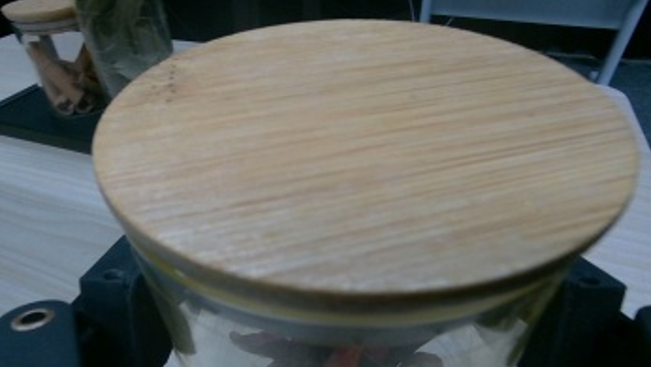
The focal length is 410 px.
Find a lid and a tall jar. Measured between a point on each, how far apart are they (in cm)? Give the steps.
Lid: pixel (46, 8), depth: about 30.8 cm
Tall jar: pixel (117, 0), depth: about 29.2 cm
Difference in the image plane: about 6.1 cm
Depth difference = 30.8 - 29.2 = 1.6 cm
Total distance = sqrt(difference in the image plane^2 + depth difference^2) = sqrt(6.1^2 + 1.6^2) = 6.3 cm
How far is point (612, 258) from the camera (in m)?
0.231
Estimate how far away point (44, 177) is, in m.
0.322
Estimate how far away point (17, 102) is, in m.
0.392
